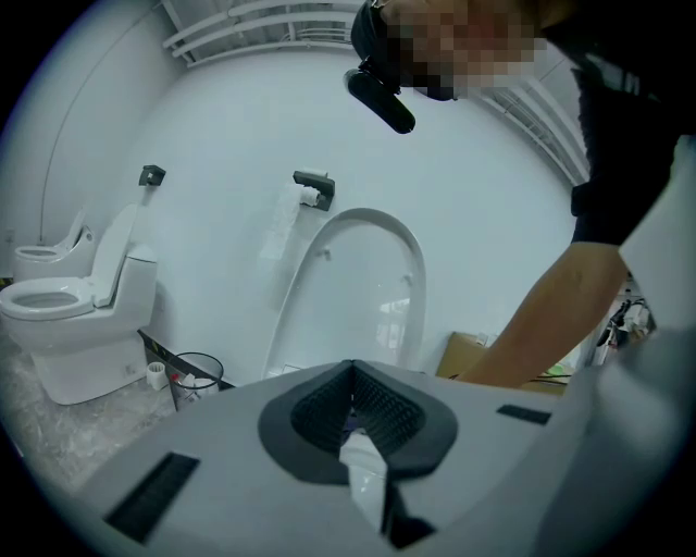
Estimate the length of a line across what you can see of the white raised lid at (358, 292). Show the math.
Real size ≈ 38.2 cm
Edge pixels: (287, 292), (425, 292)
Size in pixels = 425 − 287 = 138 px
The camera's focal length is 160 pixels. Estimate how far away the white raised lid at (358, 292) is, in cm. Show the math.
Depth = focal length × real size ÷ size in pixels = 160 × 38.2 ÷ 138 = 44.3 cm
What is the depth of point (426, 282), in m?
0.448
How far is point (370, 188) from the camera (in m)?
0.667
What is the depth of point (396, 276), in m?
0.474
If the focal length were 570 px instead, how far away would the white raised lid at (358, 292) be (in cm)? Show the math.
Depth = focal length × real size ÷ size in pixels = 570 × 38.2 ÷ 138 = 157.8 cm
